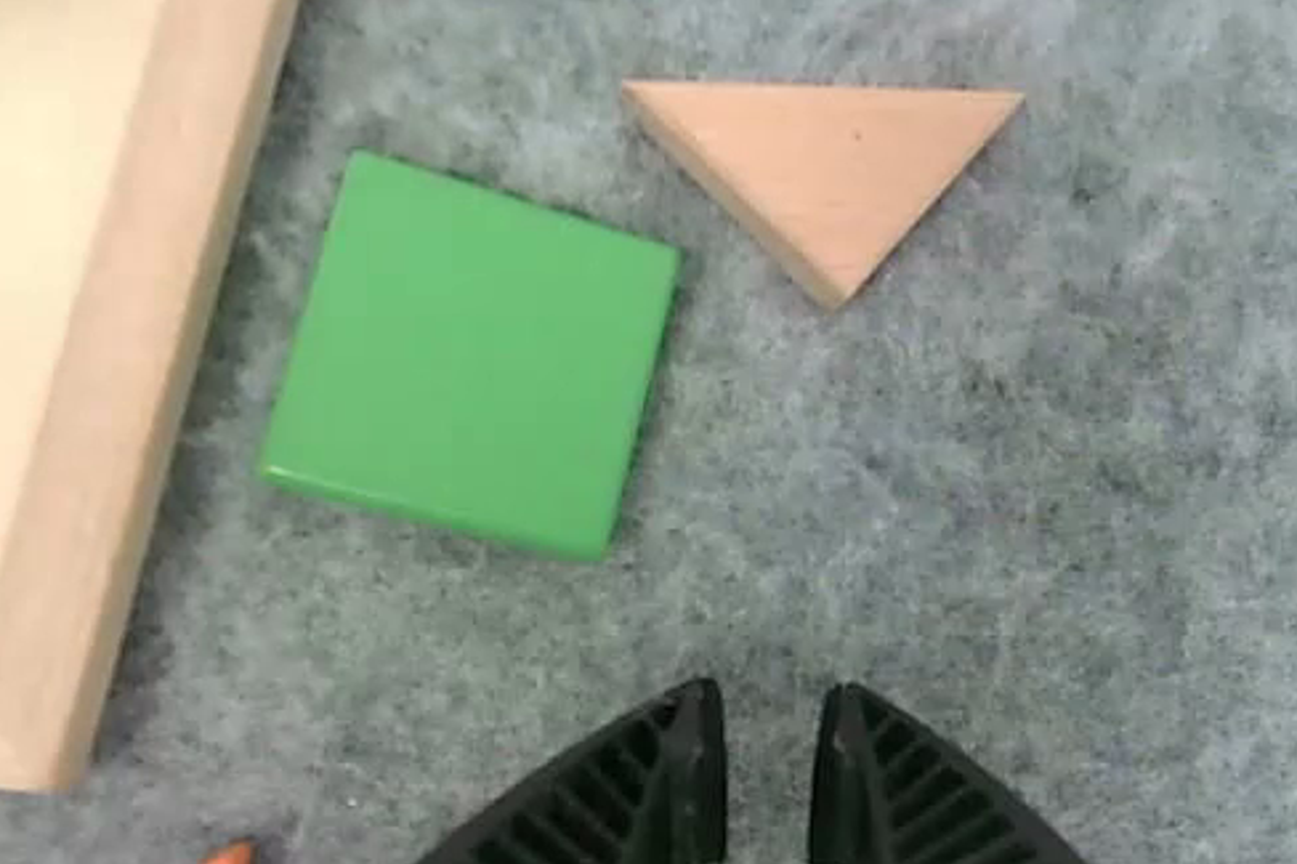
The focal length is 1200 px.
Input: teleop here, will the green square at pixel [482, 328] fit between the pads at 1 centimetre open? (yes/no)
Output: no
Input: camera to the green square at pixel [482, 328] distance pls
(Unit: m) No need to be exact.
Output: about 0.12 metres
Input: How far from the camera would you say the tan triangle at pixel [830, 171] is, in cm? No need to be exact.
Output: about 13 centimetres
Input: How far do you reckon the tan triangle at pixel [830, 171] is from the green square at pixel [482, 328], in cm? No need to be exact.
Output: about 4 centimetres
